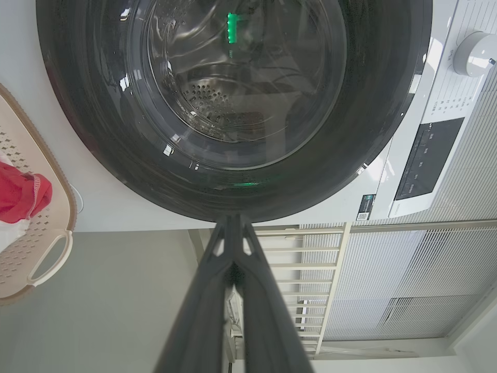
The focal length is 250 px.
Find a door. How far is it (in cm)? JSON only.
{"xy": [367, 129], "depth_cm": 35.2}
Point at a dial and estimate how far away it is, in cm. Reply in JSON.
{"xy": [476, 51], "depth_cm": 31.6}
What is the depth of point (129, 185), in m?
0.419
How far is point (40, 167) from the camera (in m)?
0.425
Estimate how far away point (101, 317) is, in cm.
73.8
